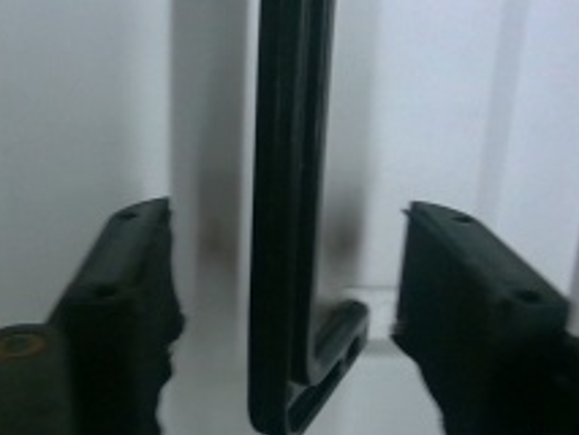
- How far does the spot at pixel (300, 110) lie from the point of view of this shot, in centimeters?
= 8.0
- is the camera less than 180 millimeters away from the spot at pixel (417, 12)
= yes
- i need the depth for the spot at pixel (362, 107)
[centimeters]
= 12.6
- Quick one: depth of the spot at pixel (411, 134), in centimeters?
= 12.8
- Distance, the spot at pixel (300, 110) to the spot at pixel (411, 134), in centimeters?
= 5.4
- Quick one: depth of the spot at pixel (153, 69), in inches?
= 4.7
